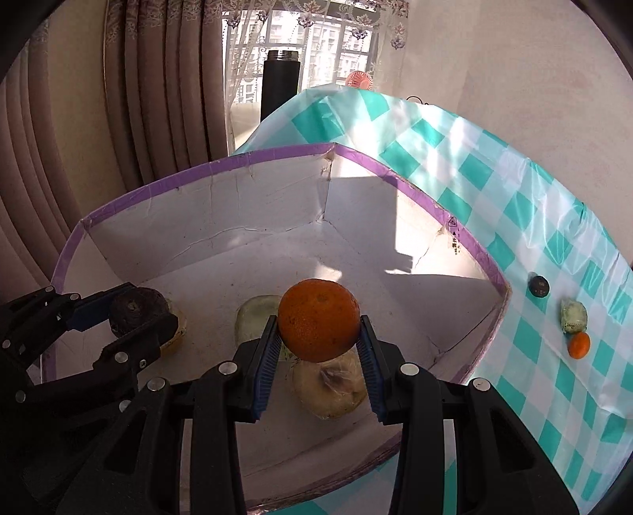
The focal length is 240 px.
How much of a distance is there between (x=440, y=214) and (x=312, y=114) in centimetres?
19.1

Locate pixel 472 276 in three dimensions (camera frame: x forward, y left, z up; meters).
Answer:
(0.171, -0.127, -0.011)

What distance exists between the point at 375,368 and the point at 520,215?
437mm

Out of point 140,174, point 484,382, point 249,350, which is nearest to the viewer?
point 484,382

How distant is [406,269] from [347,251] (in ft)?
0.275

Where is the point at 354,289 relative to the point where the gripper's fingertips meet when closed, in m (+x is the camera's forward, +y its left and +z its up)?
(0.136, -0.038, 0.007)

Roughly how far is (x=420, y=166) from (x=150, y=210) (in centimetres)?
38.1

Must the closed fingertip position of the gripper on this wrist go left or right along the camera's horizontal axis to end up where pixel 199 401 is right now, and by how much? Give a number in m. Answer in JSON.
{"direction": "left", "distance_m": 0.037}

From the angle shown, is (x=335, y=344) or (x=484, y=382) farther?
(x=335, y=344)

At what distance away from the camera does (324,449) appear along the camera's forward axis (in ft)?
0.506

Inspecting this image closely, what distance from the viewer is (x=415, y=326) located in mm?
236

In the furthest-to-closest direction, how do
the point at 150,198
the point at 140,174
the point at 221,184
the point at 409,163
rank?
1. the point at 140,174
2. the point at 409,163
3. the point at 221,184
4. the point at 150,198

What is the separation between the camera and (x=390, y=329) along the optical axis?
0.235m

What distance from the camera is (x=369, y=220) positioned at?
0.268m

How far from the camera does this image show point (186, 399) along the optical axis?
0.210 ft

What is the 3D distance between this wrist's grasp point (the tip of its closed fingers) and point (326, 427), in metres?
0.108

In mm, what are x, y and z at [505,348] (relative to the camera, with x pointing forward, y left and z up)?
(225, -235, -107)

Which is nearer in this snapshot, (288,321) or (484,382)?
(484,382)

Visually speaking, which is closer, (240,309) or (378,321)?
(240,309)

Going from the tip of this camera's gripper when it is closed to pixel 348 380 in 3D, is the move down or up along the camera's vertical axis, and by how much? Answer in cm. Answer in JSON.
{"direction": "down", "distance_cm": 5.2}

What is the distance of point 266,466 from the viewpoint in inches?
5.55

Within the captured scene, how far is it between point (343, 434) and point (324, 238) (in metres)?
0.229

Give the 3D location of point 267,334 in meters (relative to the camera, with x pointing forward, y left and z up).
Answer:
(0.099, 0.022, -0.031)

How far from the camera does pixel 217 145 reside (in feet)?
2.131

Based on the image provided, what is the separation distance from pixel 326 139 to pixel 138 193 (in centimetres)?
22.8

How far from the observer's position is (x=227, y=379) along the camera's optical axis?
0.230 feet

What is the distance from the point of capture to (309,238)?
312 mm
